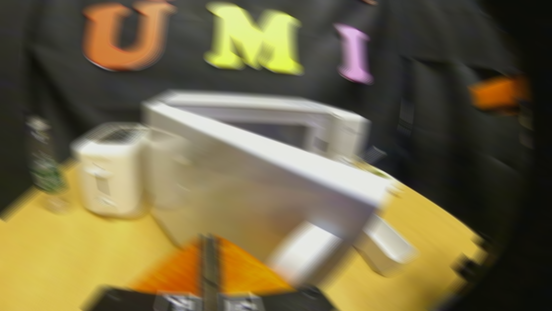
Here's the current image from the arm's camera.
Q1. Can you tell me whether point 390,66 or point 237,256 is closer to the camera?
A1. Point 237,256

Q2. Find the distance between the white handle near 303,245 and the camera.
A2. 11.3 cm

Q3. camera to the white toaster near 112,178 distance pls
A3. 28.8 cm

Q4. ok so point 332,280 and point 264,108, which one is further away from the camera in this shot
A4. Point 264,108

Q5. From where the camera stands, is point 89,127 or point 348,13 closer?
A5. Point 89,127

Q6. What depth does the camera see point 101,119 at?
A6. 52.2 cm

